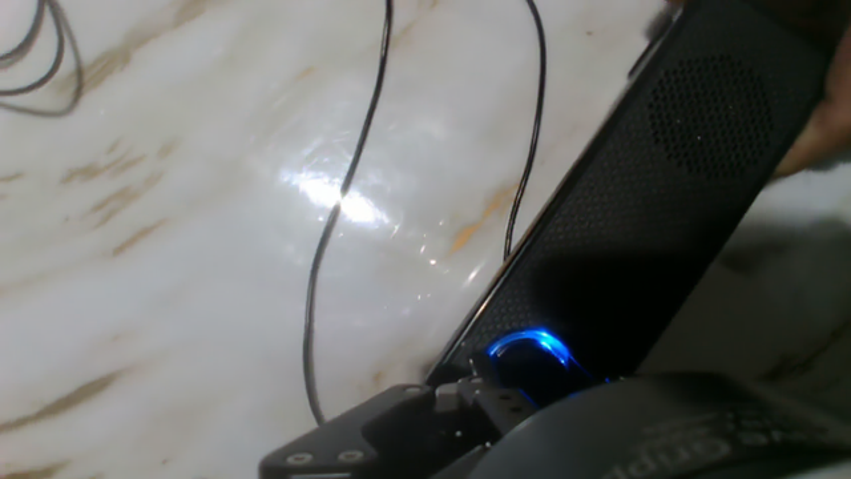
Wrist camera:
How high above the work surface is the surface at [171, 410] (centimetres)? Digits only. 0.0
